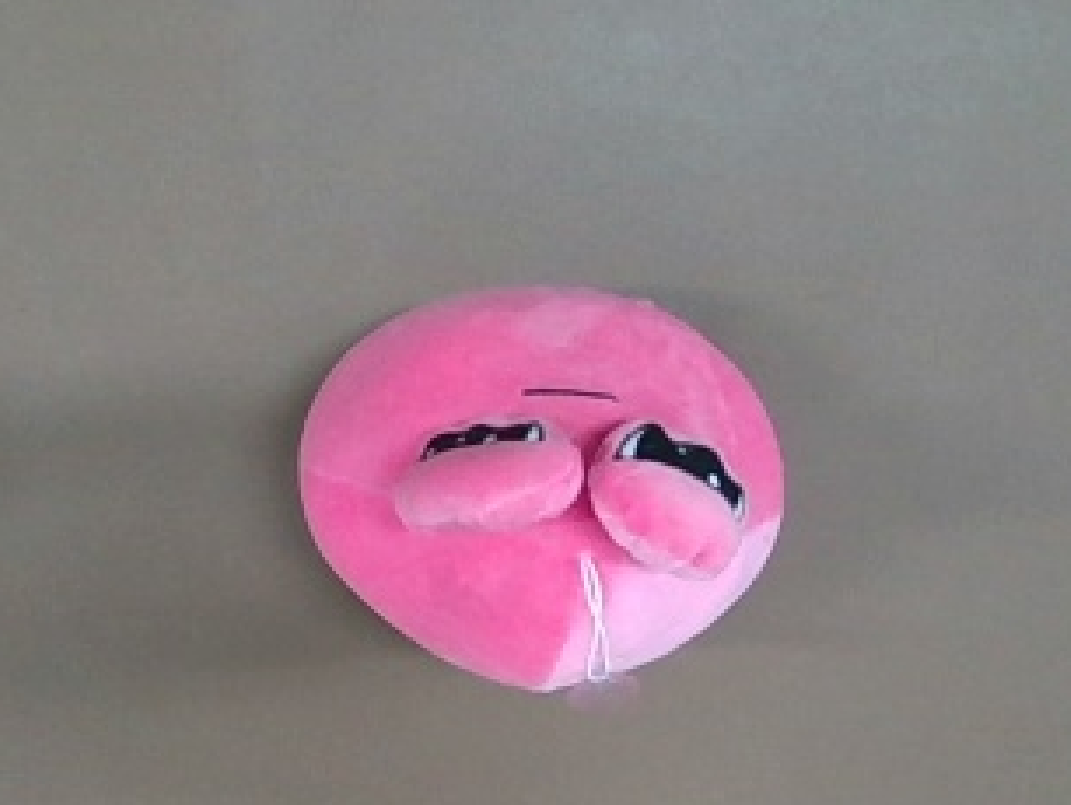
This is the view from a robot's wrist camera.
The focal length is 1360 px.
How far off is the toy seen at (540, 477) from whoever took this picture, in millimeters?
427 mm

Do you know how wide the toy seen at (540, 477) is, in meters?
0.168 m

